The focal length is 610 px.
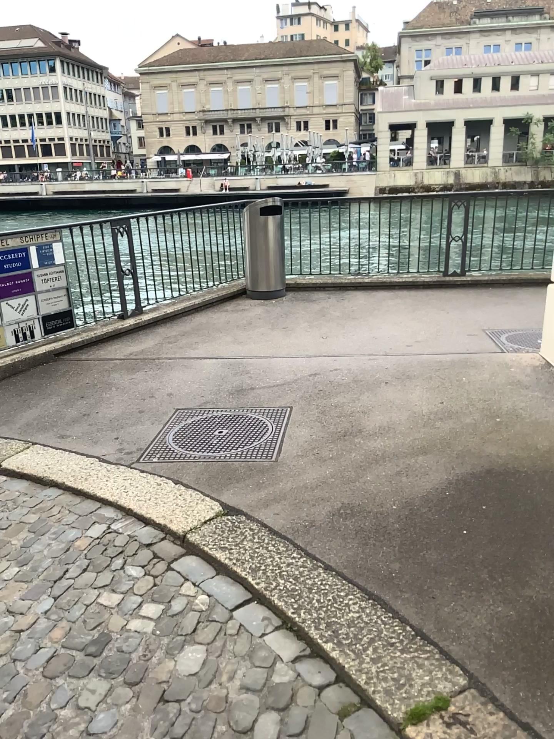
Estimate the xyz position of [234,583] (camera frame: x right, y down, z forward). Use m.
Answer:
(-0.17, 0.88, 2.44)

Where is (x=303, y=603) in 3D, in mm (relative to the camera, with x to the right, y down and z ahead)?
(101, 902, 2283)

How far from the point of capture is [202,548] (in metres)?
2.67

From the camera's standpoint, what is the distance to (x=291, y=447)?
137 inches

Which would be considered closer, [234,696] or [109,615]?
[234,696]

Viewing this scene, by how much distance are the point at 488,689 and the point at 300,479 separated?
146cm

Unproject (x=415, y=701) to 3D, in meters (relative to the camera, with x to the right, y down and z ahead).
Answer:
(0.41, 1.00, 1.81)

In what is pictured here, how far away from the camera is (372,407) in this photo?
12.9 ft

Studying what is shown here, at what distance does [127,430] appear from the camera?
3871 mm

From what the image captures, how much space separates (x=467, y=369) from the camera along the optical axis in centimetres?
447

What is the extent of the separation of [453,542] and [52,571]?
1.67 m

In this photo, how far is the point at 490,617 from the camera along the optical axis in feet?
6.91

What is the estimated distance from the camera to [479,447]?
3.30 m

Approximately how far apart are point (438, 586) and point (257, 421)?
1797 millimetres

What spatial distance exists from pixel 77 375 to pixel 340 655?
3507 millimetres

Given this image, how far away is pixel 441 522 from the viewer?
2662mm

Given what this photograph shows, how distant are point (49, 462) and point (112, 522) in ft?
2.86

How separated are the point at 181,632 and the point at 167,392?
7.89 feet

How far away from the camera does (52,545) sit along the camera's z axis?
2752 millimetres
